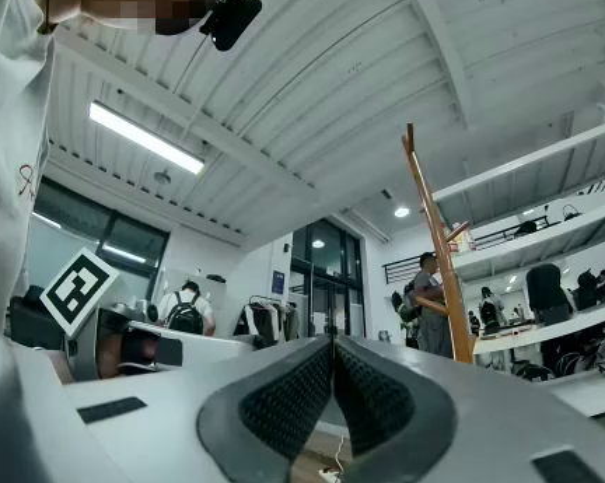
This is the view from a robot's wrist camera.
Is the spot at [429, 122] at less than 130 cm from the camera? no
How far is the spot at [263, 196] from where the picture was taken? 285 cm
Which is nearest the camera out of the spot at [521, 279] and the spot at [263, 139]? the spot at [263, 139]
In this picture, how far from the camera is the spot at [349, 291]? 589 cm
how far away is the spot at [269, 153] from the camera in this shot 219 cm
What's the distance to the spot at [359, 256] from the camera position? 632 cm
